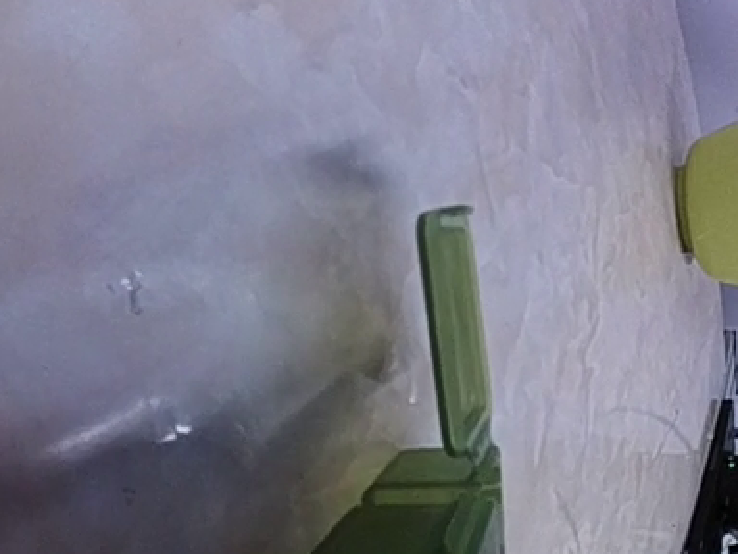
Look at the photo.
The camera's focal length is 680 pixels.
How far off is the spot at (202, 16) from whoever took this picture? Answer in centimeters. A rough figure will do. 10 cm
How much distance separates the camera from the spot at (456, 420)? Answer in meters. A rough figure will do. 0.11 m
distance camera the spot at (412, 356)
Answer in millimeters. 140 mm
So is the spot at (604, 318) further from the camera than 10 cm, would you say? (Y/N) Y
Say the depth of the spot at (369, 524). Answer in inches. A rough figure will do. 4 in
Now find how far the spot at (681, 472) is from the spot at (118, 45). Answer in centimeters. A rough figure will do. 41 cm
